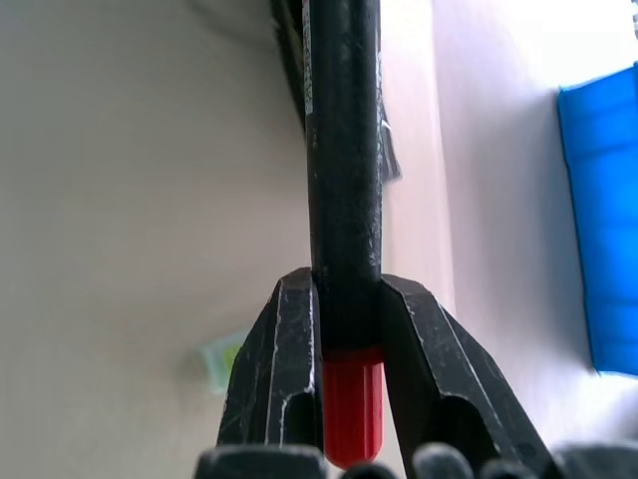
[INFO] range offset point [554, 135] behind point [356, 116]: 30.9 cm
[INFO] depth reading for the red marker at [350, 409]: 9.4 cm
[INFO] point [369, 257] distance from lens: 8.8 cm
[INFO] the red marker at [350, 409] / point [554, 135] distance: 40.9 cm
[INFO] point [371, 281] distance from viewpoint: 8.9 cm
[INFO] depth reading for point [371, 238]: 8.9 cm
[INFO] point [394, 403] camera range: 7.8 cm
